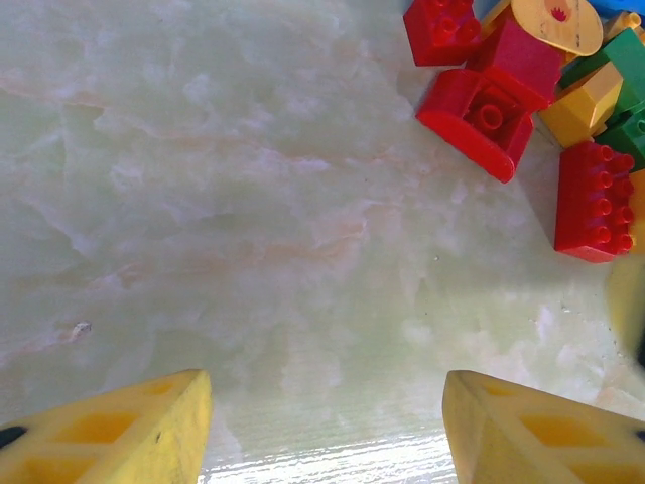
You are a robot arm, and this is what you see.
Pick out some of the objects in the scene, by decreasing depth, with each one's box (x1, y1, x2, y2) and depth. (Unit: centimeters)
yellow toy block: [603, 12, 641, 43]; 24.9 cm
green toy block: [595, 111, 645, 172]; 23.5 cm
yellow toy block: [629, 170, 645, 254]; 22.1 cm
yellow toy block: [560, 51, 578, 68]; 22.1 cm
yellow toy block: [539, 63, 623, 148]; 22.1 cm
yellow toy block: [511, 0, 603, 56]; 21.8 cm
red toy block: [554, 141, 634, 263]; 21.3 cm
red toy block: [416, 69, 533, 183]; 20.5 cm
red toy block: [403, 0, 481, 67]; 20.4 cm
red toy block: [466, 16, 561, 112]; 20.3 cm

